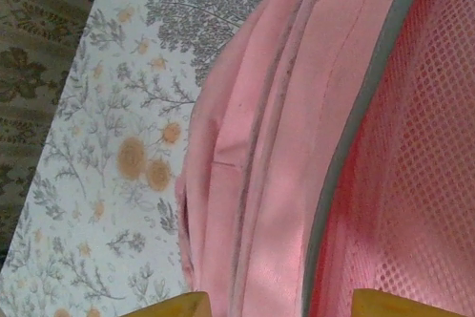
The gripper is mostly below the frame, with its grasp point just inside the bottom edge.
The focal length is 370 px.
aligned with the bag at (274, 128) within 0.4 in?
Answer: Nope
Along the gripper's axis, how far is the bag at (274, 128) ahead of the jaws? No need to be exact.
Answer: Close to 0.07 m.
